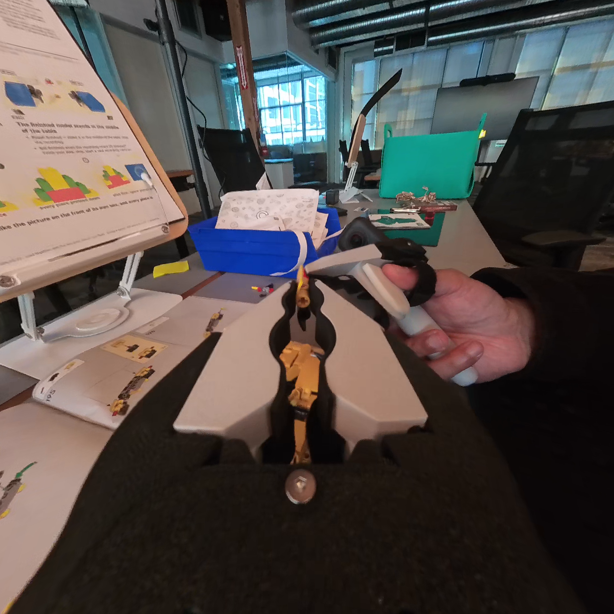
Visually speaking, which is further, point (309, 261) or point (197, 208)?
point (197, 208)

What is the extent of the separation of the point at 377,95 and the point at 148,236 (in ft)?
4.755

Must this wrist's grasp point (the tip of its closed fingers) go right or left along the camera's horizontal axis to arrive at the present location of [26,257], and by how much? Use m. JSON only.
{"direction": "left", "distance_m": 0.298}

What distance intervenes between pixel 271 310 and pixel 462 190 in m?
1.363

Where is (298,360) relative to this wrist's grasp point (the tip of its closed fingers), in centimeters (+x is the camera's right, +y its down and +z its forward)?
(-0.9, 7.0, 11.6)

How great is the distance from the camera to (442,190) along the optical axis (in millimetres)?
1173

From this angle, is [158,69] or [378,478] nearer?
[378,478]

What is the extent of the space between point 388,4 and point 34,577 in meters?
6.346

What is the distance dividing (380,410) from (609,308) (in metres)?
0.275

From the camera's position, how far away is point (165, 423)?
6.4 cm

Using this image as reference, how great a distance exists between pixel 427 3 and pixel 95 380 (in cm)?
643.3

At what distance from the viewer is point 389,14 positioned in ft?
14.032

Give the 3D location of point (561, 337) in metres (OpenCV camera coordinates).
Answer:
(0.211, 0.025, 0.213)

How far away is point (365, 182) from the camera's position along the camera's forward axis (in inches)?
109.98

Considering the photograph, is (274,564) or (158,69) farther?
(158,69)

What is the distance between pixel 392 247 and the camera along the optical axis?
19.8 cm

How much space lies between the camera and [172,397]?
7.1 cm

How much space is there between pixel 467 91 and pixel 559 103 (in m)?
1.528

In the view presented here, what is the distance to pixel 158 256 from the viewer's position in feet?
8.870

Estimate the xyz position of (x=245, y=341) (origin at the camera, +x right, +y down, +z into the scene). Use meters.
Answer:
(-0.022, 0.012, 0.091)

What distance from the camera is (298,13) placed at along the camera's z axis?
13.988 feet

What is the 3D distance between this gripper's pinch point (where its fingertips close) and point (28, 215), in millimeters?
343

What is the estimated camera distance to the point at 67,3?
1.564 m

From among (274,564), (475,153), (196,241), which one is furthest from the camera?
(475,153)

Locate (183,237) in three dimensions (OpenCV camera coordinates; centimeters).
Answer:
(-112.8, -63.6, 234.5)

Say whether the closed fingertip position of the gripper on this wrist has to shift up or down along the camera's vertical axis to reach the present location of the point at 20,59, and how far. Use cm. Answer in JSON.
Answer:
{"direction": "up", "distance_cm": 27.8}

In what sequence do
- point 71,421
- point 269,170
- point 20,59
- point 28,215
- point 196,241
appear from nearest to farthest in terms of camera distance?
point 71,421 → point 28,215 → point 20,59 → point 196,241 → point 269,170
